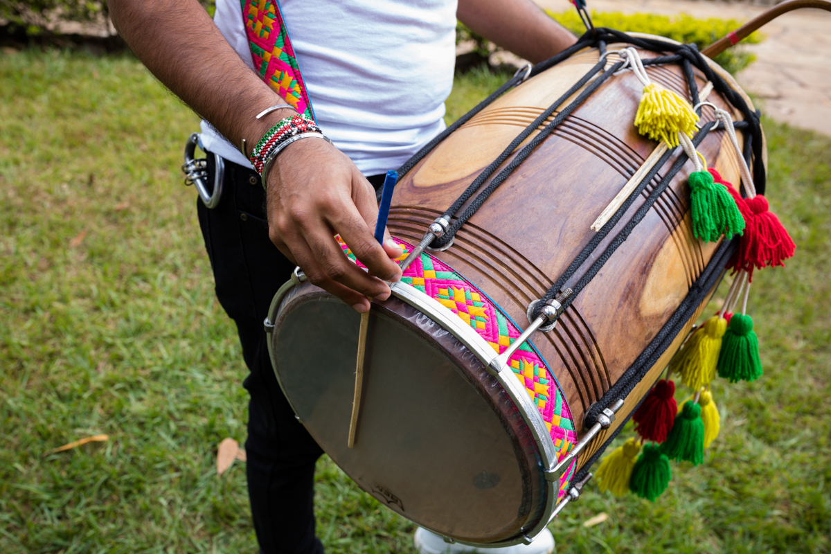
Between the thin cane stick at pixel (639,175) and the point at (173,61), how far is it (m)?
Answer:
~0.473 m
what is distance of the thin cane stick at pixel (639,175) to the camera
Measure in m.
Answer:
~0.799 m
I need to know if the wooden drumstick at pixel (364,317) is closer than 0.4 m to the camera. Yes or no?
Answer:
no
